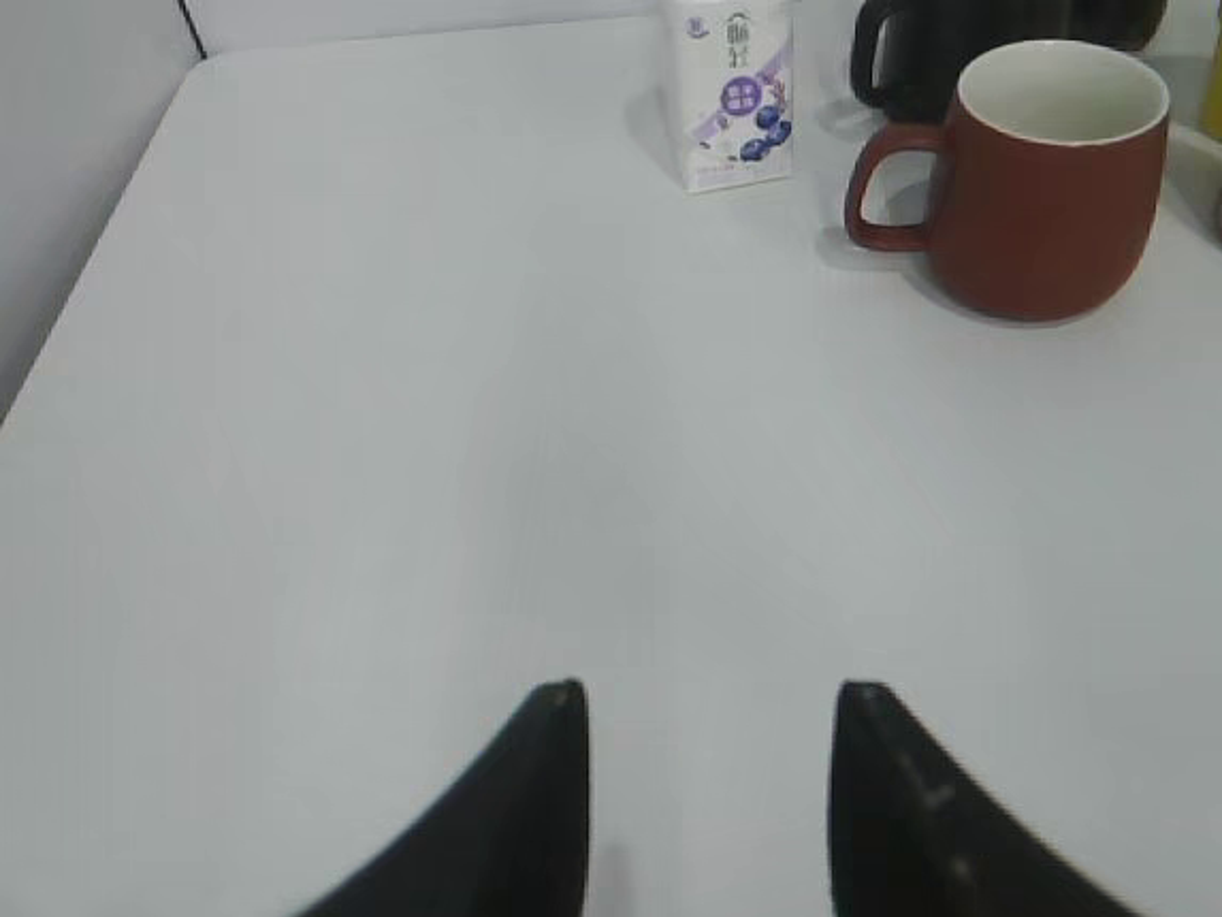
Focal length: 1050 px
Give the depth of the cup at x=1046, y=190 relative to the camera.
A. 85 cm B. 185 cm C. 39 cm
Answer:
C
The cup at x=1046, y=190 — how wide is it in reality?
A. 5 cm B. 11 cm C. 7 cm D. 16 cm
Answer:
B
